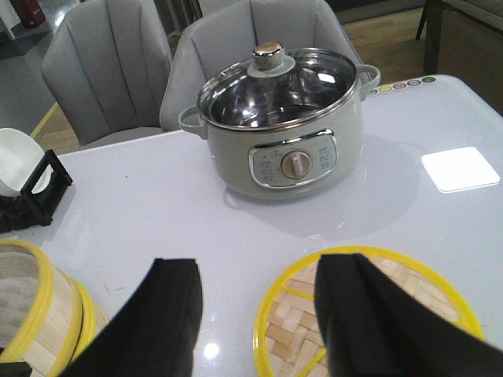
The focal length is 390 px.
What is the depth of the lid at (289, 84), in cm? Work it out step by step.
Real size ≈ 23.5 cm
Edges: (201, 89), (355, 81)
Size in pixels = √((355 − 201)² + (89 − 81)²) = 154 px
Depth = focal length × real size ÷ size in pixels = 390 × 23.5 ÷ 154 = 59.5 cm
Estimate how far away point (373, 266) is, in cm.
9.9
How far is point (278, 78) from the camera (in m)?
0.55
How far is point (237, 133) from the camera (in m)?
0.51
